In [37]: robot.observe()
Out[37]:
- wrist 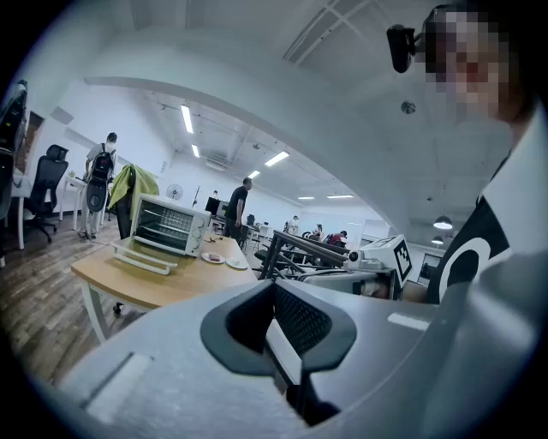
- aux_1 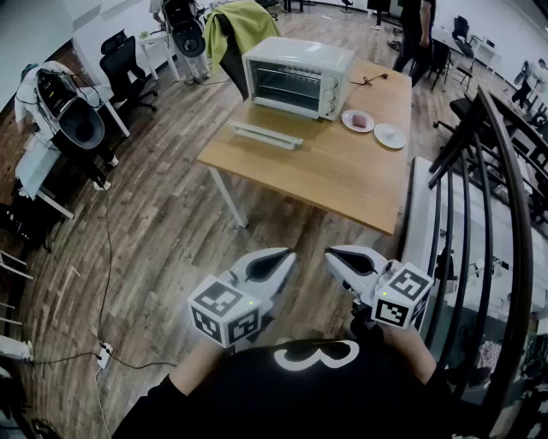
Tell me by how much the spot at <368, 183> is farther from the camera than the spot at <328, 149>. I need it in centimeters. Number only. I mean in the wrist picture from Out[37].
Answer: 45
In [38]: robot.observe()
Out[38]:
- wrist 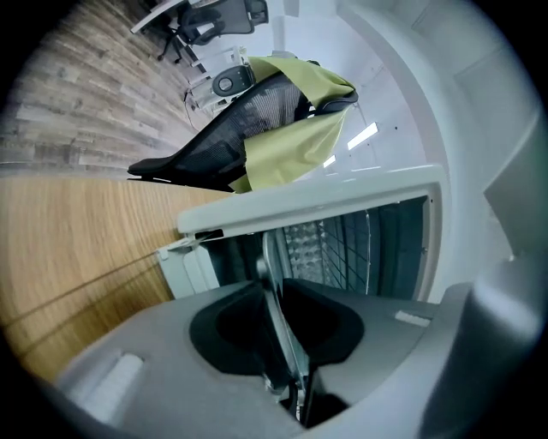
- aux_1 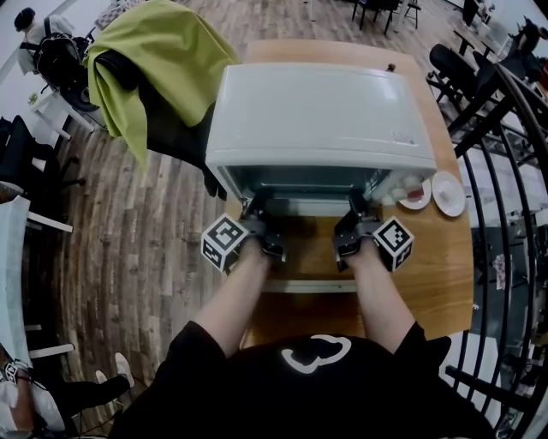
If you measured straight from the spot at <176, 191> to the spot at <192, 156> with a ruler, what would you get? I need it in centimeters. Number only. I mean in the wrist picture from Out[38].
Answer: 25
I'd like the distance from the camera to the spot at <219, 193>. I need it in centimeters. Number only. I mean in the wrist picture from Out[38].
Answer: 22
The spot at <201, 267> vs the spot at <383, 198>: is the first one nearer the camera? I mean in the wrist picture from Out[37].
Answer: yes
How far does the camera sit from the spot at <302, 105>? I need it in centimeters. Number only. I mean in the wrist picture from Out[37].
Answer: 136
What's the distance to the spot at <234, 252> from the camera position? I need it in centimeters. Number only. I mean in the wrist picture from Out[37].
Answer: 107
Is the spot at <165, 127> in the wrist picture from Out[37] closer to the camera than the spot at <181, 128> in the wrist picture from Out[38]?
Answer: no
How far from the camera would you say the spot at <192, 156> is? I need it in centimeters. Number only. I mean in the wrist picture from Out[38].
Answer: 30
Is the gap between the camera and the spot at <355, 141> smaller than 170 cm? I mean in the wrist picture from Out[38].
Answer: no
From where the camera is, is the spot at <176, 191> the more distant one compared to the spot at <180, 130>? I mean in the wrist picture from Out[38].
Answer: no
